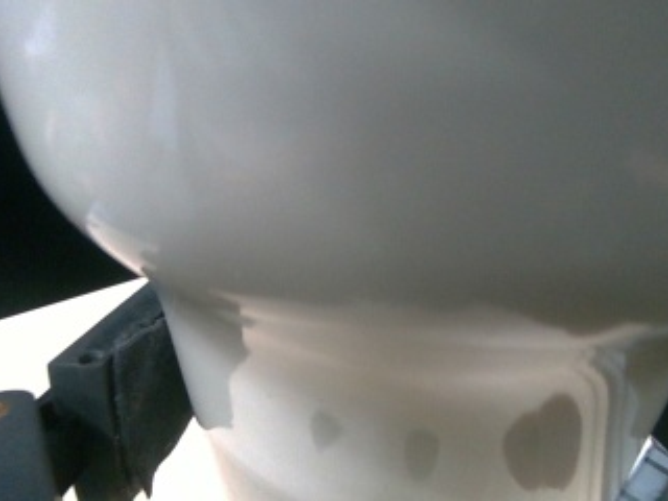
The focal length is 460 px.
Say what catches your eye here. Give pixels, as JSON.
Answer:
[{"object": "vessel", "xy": [414, 416]}]

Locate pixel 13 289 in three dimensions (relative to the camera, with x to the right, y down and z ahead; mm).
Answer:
(-242, 29, 359)

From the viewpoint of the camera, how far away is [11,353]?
320mm

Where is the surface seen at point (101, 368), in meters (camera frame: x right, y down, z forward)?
(-0.031, 0.016, 0.063)

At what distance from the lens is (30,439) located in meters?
0.056

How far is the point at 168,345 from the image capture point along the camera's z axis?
0.076 meters

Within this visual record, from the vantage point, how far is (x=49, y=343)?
0.330 m

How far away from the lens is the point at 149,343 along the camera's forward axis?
0.234 feet

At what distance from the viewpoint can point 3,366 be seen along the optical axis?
1.014ft

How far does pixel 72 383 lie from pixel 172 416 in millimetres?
20

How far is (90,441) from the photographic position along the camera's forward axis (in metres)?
0.065

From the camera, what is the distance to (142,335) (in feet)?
0.230
